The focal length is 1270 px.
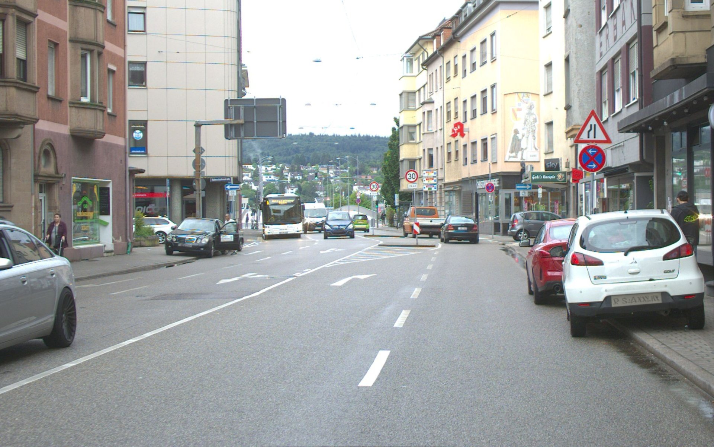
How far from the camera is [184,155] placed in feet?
237

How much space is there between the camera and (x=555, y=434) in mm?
9068

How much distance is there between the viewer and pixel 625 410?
1039cm

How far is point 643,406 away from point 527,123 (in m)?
67.0

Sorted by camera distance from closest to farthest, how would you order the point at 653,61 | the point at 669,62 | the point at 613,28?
1. the point at 669,62
2. the point at 653,61
3. the point at 613,28

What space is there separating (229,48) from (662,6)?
152 ft

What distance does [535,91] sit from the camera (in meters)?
76.6

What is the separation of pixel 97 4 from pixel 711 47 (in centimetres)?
2327

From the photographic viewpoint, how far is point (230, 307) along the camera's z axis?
68.1 ft

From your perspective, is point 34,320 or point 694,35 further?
point 694,35

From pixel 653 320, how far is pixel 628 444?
24.3ft

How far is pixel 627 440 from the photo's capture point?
345 inches

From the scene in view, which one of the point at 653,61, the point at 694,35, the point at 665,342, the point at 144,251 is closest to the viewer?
the point at 665,342

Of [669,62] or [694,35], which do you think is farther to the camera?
[669,62]

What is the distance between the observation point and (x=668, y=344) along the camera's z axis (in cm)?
1466

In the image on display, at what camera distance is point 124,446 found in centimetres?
842

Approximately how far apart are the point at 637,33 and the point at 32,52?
52.5 feet

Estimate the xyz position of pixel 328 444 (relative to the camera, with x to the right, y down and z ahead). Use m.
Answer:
(-0.18, 1.51, 8.57)

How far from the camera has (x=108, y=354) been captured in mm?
13710

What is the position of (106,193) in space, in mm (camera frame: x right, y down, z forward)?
(-8782, -883, 45024)

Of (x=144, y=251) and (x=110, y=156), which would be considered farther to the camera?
(x=144, y=251)

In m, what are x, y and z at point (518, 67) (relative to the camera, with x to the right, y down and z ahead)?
(9.84, -9.02, 76.57)

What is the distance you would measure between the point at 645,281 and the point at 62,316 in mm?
6884
